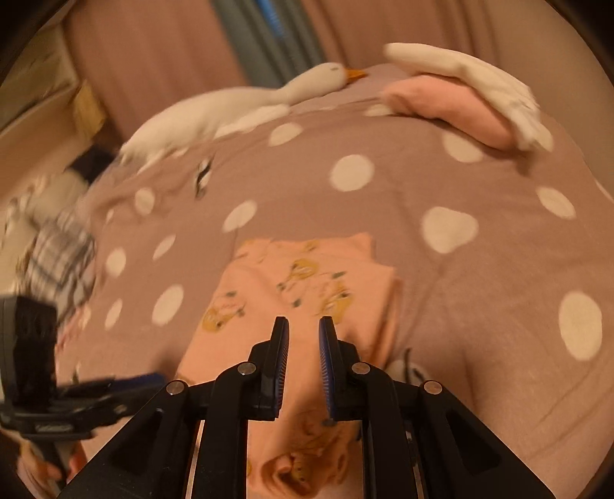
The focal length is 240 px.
Q: How much is the distance from the surface at 495,343 to the surface at 171,351? Use centimetres.
A: 33
Q: Find the distance between the surface at 171,351 and the camera. Use centimetres.
A: 24
Q: Which one's nearer, the surface at 300,67 or the surface at 404,102?
A: surface at 404,102
